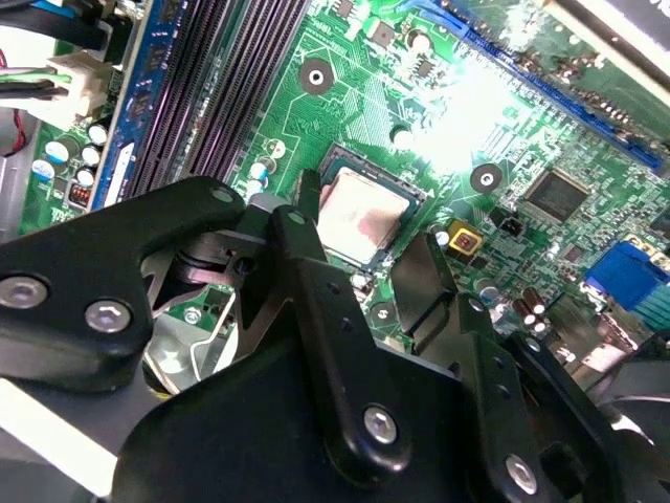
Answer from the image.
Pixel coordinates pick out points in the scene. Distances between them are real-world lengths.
how far apart the spot at column 207, row 221 and the spot at column 216, row 384 0.043 m.
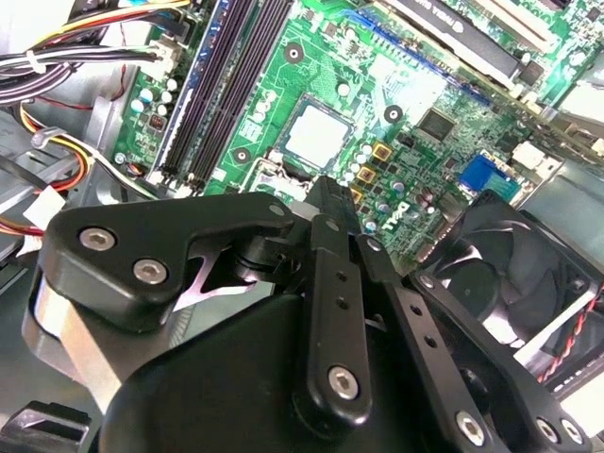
how far apart the spot at column 220, row 109 and the spot at column 409, row 185 0.143 m.
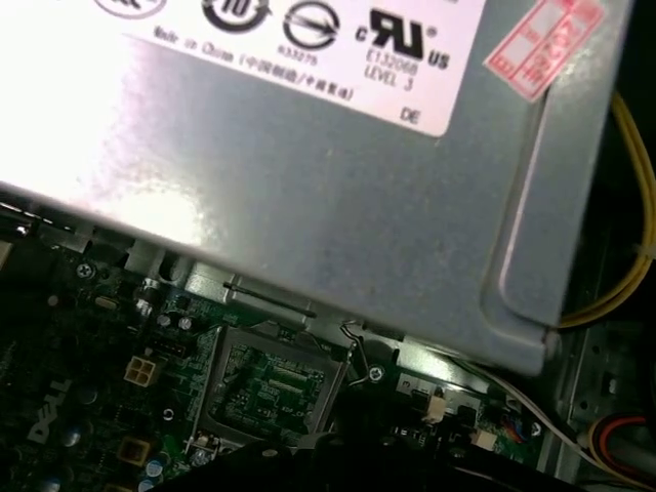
how far apart the spot at column 353, row 238 and the spot at column 412, row 382 0.154 m.
